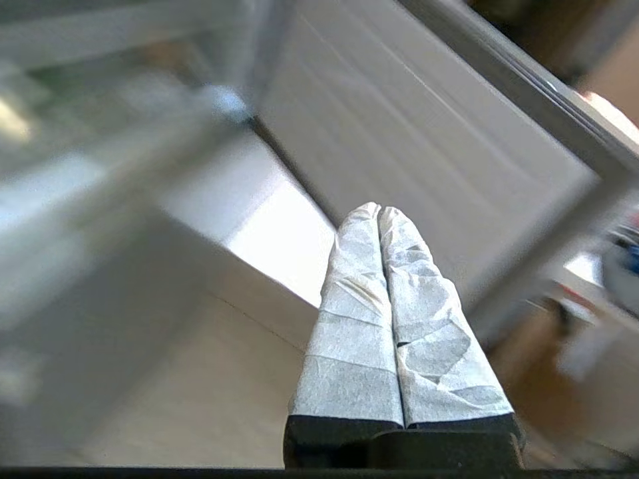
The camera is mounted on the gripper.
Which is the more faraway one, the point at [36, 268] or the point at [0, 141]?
the point at [36, 268]
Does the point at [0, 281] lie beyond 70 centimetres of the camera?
nope
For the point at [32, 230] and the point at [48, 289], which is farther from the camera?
the point at [48, 289]
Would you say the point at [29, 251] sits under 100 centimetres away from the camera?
yep
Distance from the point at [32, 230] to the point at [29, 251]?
2.7 centimetres
